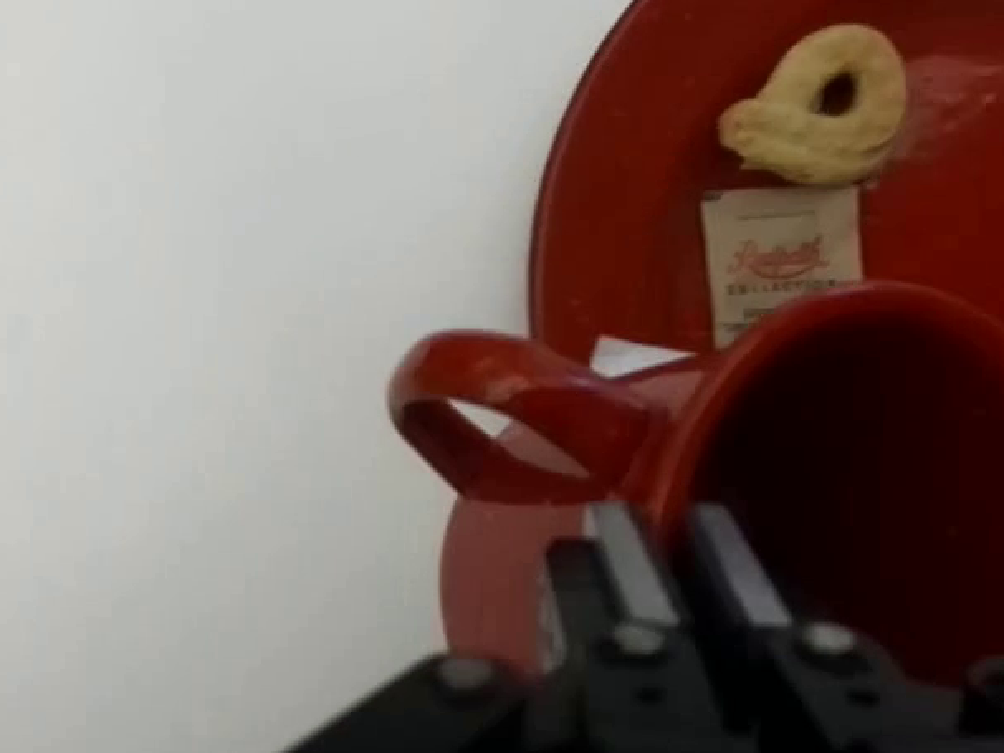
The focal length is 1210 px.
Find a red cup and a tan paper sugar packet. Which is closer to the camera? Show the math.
Red cup: at (874, 424), depth ≈ 22.3 cm
Tan paper sugar packet: at (779, 230), depth ≈ 33.7 cm
Depths: 22.3 < 33.7
Closer to the camera: red cup
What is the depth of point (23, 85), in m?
0.35
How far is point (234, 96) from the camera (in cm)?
34.9
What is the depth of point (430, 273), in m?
0.35
